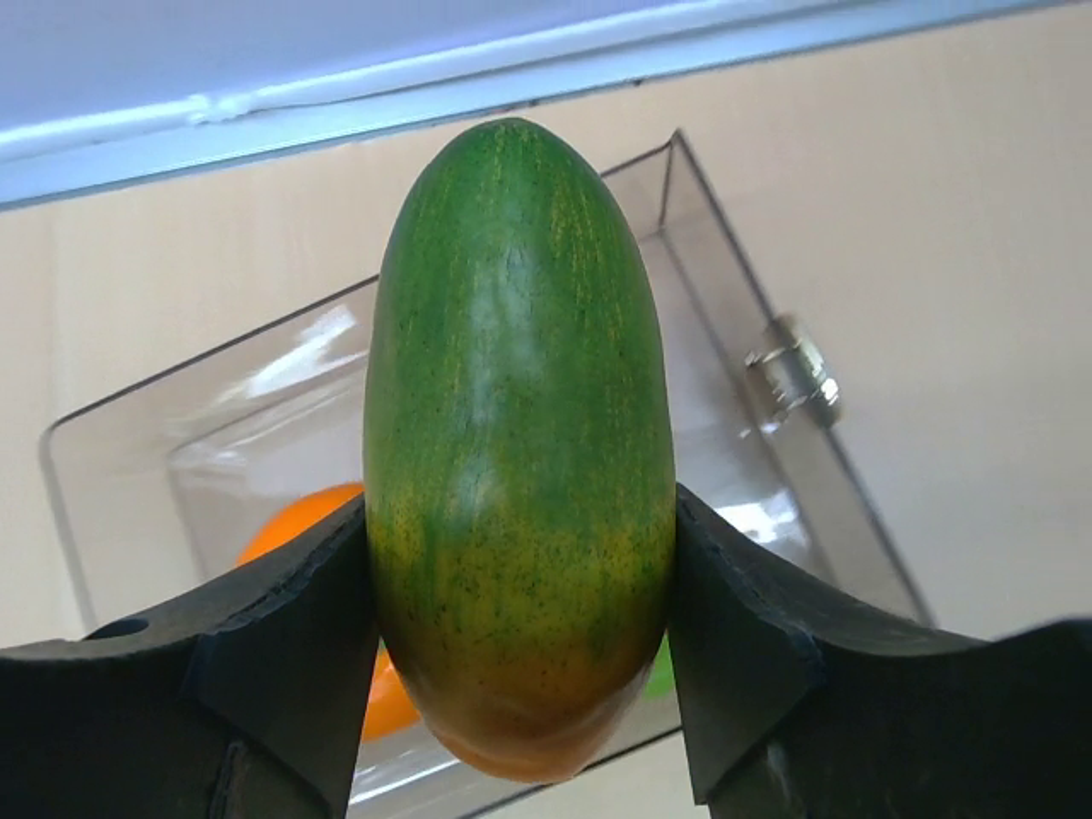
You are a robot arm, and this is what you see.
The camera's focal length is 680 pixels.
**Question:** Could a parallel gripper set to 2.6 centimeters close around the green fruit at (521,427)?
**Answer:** Nope.

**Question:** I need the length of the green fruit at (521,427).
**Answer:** Approximately 11.5 centimeters.

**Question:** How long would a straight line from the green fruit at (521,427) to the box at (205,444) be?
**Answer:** Approximately 21.9 centimeters.

